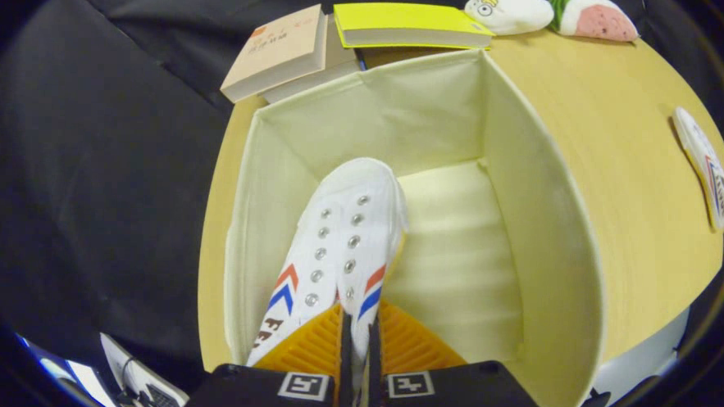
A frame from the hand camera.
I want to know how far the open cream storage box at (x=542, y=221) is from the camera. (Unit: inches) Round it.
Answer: 6 in
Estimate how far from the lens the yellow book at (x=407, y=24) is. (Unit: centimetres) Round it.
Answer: 30 cm
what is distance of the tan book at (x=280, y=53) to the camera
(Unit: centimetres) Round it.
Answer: 31 cm
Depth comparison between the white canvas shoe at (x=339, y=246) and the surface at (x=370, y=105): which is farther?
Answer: the surface at (x=370, y=105)
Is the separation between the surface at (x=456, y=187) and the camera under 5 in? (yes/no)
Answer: no
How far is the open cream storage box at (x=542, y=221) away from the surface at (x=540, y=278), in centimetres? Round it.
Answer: 5 cm
